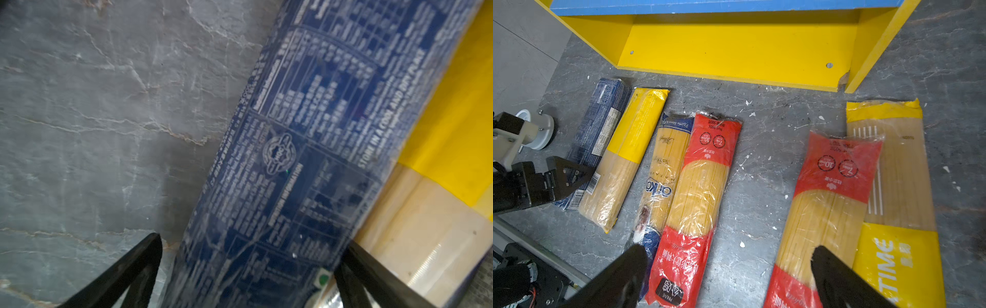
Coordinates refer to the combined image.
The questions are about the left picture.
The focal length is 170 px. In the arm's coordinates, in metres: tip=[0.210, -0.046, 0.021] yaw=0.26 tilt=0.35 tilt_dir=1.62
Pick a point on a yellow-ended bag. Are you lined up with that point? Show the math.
Yellow-ended bag: pixel (427, 226)
Where the gripper would land: (245, 245)
Offset right in the image ≈ 0.093 m
Offset up in the image ≈ 0.014 m
Image right, in the arm's axes = (cos(yaw), sin(yaw)) = (cos(0.26), sin(0.26)) = (0.966, 0.257)
Image up, in the arm's axes = (-sin(yaw), cos(yaw)) = (-0.257, 0.966)
Move = offset right * image right + offset up * image up = 0.093 * (0.966, 0.257) + 0.014 * (-0.257, 0.966) = (0.086, 0.037) m
New position = tip + move = (0.210, -0.046) + (0.086, 0.037) = (0.296, -0.009) m
Length of the move = sqrt(0.086^2 + 0.037^2) = 0.094 m
Lined up (within 0.02 m)? 0.094 >= 0.02, so no
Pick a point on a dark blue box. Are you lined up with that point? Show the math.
Dark blue box: pixel (307, 149)
Where the gripper would land: (245, 245)
Offset right in the image ≈ 0.020 m
Offset up in the image ≈ 0.054 m
Image right, in the arm's axes = (cos(yaw), sin(yaw)) = (cos(0.26), sin(0.26)) = (0.966, 0.257)
Image up, in the arm's axes = (-sin(yaw), cos(yaw)) = (-0.257, 0.966)
Move = offset right * image right + offset up * image up = 0.020 * (0.966, 0.257) + 0.054 * (-0.257, 0.966) = (0.005, 0.057) m
New position = tip + move = (0.210, -0.046) + (0.005, 0.057) = (0.215, 0.011) m
Length of the move = sqrt(0.005^2 + 0.057^2) = 0.057 m
Lined up (within 0.02 m)? 0.057 >= 0.02, so no
